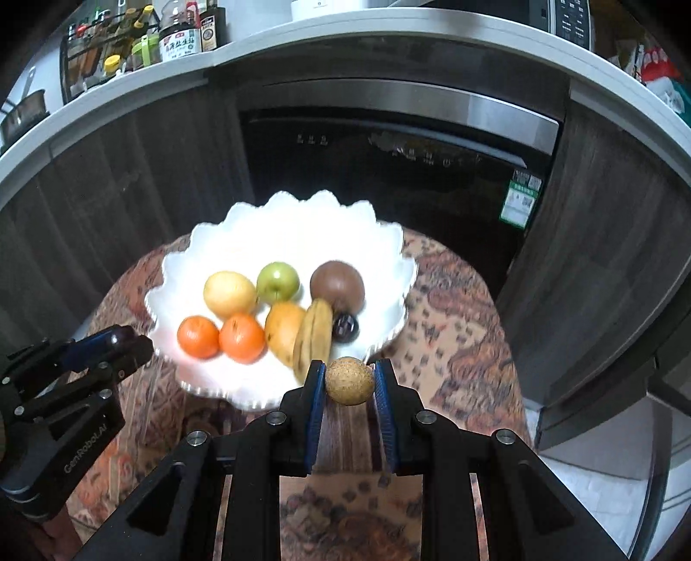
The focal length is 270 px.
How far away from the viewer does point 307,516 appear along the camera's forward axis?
0.516 feet

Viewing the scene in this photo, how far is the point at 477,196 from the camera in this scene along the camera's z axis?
1.137ft

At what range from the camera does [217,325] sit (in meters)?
0.28

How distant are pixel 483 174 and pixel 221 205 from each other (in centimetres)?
57.9

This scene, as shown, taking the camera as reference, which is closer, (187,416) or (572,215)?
(187,416)

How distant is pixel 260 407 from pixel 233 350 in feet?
0.30

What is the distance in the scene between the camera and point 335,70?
306 mm

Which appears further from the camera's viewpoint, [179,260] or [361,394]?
[179,260]

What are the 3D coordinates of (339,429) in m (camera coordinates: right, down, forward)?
(-0.009, 0.115, 0.211)

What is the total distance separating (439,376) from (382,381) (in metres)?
0.16

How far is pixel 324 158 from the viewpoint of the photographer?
0.44 m

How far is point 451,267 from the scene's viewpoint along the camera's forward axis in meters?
0.34

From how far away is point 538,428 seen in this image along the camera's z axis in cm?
58.2

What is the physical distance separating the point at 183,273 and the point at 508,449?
34.0cm

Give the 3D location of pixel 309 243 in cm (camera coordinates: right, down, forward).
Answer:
(-5.3, -7.0, 34.4)

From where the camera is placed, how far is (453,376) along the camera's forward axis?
0.24 m

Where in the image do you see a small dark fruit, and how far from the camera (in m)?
(345,327), 0.246 m

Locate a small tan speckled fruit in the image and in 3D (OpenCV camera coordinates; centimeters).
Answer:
(350,380), at (0.0, 3.5, 10.7)

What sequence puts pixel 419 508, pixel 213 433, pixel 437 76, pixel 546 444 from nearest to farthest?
pixel 419 508, pixel 213 433, pixel 437 76, pixel 546 444
